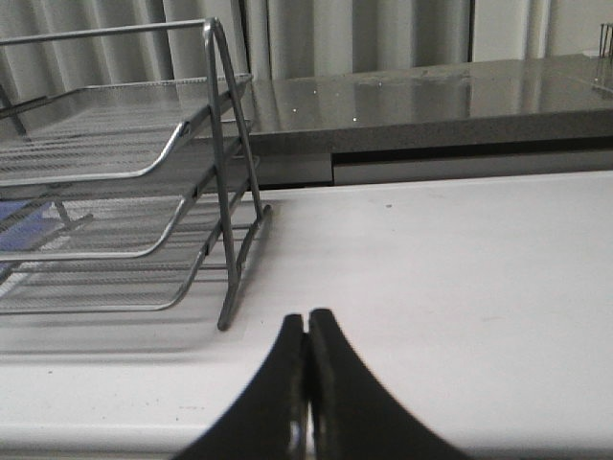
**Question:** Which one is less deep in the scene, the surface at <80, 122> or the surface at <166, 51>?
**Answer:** surface at <80, 122>

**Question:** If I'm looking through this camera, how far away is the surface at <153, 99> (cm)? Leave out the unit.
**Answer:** 69.4

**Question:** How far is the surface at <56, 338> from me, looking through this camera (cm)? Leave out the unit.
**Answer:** 46.0

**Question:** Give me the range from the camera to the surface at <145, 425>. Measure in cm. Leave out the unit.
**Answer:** 35.2

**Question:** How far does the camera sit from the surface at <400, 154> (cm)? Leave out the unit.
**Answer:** 75.7

